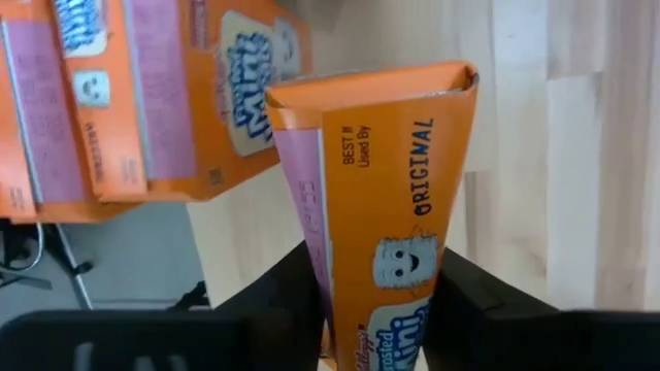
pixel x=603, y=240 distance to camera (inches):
12.2
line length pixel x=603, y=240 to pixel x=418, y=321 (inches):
13.3
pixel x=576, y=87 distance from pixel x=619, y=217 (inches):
5.0
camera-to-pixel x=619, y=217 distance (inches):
11.9
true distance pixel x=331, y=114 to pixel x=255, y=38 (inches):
3.6
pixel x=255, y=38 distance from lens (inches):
5.0
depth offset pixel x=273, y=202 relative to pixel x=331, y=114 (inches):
7.0
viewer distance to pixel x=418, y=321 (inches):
2.7
